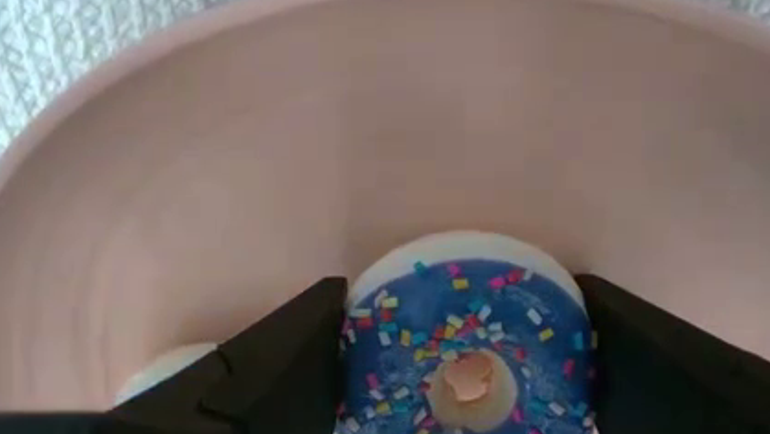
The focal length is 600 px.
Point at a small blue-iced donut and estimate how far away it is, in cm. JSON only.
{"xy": [465, 427], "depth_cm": 9.4}
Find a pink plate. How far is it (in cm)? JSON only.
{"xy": [135, 236], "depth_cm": 10.6}
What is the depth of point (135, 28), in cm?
10.1
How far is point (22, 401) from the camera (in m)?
0.121
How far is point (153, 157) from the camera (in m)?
0.094
